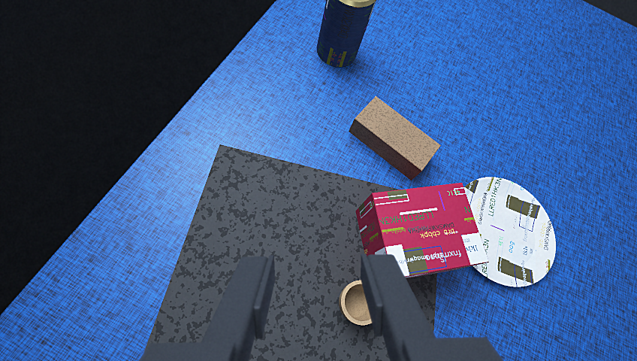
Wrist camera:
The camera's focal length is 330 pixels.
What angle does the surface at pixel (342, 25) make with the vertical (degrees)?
0 degrees
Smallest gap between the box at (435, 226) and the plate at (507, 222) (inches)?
0.4 in
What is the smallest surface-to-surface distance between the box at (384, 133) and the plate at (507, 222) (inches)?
2.5 in
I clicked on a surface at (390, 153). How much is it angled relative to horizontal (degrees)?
90 degrees
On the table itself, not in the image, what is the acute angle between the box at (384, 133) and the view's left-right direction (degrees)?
39 degrees
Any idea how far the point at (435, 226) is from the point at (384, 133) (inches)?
5.9 in
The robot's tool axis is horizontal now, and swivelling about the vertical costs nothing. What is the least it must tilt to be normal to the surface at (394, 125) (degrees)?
90 degrees
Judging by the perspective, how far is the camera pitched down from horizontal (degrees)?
67 degrees
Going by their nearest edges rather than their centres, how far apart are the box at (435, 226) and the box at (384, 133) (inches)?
1.4 in
